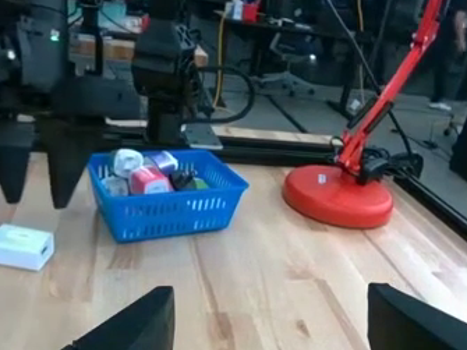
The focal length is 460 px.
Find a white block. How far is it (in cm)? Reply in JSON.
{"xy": [18, 247], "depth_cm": 38.8}
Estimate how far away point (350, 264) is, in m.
0.48
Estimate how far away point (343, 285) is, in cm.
44.9
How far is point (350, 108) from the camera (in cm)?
465.3
